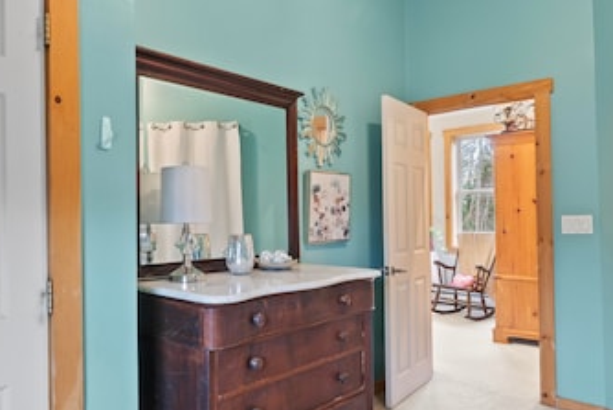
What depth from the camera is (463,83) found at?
3934 mm

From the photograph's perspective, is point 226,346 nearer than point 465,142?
Yes

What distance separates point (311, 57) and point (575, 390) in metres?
2.73

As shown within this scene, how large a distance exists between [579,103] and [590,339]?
1502mm

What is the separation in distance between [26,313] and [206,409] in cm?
72

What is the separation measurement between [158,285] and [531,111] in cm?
489

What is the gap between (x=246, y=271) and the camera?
7.71ft

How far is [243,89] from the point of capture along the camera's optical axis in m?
2.65

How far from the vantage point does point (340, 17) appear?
3.48 meters

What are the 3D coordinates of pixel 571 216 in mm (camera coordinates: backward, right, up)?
(-3498, 1678, -76)

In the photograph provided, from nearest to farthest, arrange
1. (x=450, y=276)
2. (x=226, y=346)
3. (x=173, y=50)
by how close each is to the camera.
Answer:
(x=226, y=346), (x=173, y=50), (x=450, y=276)

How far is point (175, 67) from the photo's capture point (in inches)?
89.3

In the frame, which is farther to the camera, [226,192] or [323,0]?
[323,0]

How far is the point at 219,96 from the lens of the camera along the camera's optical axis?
8.29 ft

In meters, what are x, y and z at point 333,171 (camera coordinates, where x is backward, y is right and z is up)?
(-3.34, 0.15, 0.21)

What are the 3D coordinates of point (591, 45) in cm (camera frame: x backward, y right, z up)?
(-345, 176, 100)

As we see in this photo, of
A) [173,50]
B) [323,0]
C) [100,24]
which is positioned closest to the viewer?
[100,24]

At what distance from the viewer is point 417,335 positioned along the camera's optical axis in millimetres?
3712

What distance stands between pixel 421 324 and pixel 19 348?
300 cm

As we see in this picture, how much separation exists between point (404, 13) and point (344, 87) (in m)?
1.14

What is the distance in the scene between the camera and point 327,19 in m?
3.36

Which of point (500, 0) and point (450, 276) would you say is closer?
point (500, 0)

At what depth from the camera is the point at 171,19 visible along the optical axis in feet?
7.52
